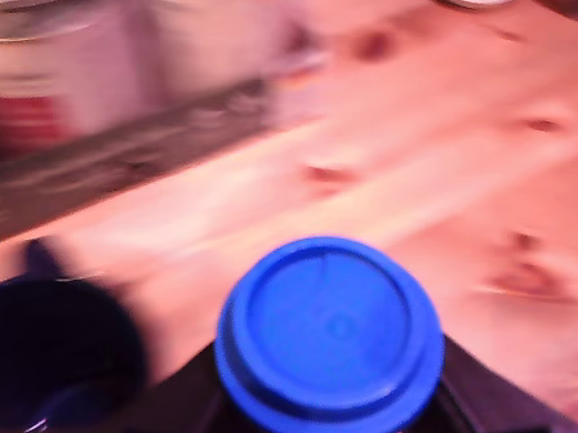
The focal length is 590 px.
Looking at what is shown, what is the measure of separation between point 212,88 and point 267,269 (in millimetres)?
262

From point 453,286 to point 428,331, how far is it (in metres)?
0.248

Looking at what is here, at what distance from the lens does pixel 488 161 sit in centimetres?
38.1

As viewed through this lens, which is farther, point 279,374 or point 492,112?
point 492,112

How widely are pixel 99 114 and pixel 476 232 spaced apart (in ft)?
0.734

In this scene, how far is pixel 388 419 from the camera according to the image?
0.259 feet

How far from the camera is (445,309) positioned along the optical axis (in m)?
0.316

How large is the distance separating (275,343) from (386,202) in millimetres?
282

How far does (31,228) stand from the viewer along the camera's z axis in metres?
0.341

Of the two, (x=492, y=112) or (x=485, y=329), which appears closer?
(x=485, y=329)

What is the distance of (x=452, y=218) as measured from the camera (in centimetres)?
35.3

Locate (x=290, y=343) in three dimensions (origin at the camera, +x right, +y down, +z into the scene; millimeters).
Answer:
(0, 18, 84)

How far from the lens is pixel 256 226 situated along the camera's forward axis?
1.132ft

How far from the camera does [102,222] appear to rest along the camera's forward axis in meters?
0.344

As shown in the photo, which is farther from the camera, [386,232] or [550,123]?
[550,123]

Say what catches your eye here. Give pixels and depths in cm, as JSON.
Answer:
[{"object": "blue capsule", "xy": [329, 339], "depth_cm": 8.4}]

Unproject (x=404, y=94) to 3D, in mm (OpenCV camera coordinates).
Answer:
(83, -88, 417)

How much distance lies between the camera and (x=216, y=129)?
0.357 m
